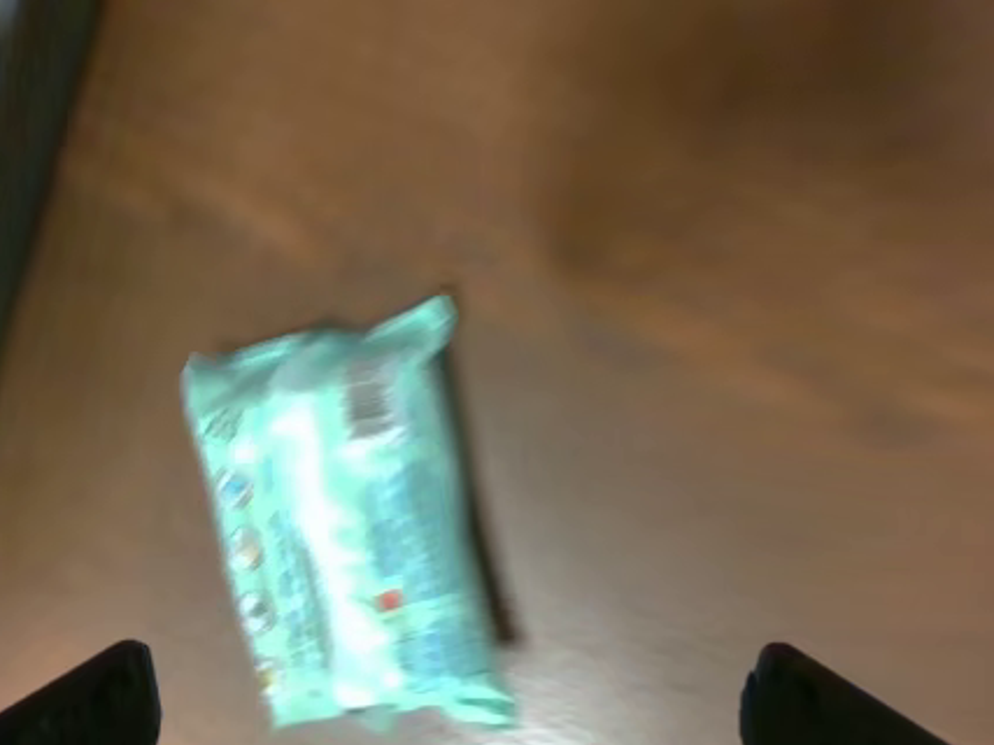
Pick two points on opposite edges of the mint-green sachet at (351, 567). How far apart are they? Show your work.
Real size: about 12.8 cm
Edge pixels: (316, 331), (373, 713)
Size in pixels = sqrt((373 - 316)^2 + (713 - 331)^2) = 386 px
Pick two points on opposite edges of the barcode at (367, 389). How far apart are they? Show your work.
Real size: about 2.4 cm
Edge pixels: (363, 361), (374, 437)
Size in pixels = sqrt((374 - 363)^2 + (437 - 361)^2) = 77 px
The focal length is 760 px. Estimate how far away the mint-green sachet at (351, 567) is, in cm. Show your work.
Depth = focal length * real size / size in pixels = 760 * 12.8 / 386 = 25.2 cm
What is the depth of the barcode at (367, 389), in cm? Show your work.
Depth = focal length * real size / size in pixels = 760 * 2.4 / 77 = 23.7 cm
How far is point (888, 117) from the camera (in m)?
0.209
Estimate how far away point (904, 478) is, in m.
0.219
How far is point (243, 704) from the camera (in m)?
0.268
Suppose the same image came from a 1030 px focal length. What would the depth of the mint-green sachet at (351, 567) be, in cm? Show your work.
Depth = focal length * real size / size in pixels = 1030 * 12.8 / 386 = 34.2 cm
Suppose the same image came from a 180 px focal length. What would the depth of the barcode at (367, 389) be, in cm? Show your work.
Depth = focal length * real size / size in pixels = 180 * 2.4 / 77 = 5.6 cm
